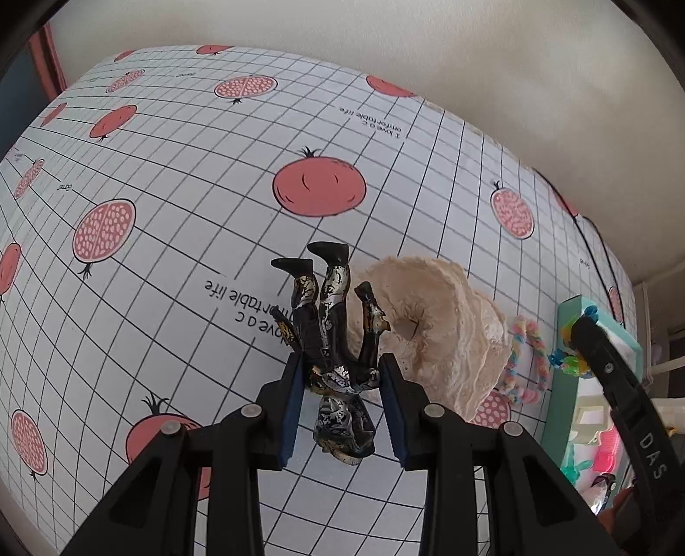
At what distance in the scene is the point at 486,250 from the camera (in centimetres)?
20.5

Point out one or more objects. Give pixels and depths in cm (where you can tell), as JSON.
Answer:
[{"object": "box", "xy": [562, 385]}, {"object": "pomegranate-print tablecloth", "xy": [187, 167], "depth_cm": 18.2}, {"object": "cream lace roll", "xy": [432, 324]}, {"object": "links", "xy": [569, 355]}]

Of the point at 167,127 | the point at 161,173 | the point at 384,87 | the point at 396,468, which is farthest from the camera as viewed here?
the point at 384,87

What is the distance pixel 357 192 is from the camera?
19.9 cm

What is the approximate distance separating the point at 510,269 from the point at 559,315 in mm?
76

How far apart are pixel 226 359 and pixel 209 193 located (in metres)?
0.122

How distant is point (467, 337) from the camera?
117mm

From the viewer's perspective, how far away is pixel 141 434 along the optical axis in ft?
0.357

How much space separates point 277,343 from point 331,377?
6.1 cm

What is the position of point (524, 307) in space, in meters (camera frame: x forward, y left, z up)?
(0.194, -0.160, -0.023)

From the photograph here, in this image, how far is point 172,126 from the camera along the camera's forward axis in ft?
0.646

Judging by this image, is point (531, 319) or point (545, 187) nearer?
point (531, 319)

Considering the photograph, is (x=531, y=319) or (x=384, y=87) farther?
(x=384, y=87)

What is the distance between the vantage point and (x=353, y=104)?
24.6 cm

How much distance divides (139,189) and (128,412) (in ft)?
0.560

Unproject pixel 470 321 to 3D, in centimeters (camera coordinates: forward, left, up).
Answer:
(11.6, -6.1, -2.0)

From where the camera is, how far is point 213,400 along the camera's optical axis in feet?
0.423

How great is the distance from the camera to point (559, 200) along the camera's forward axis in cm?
27.5
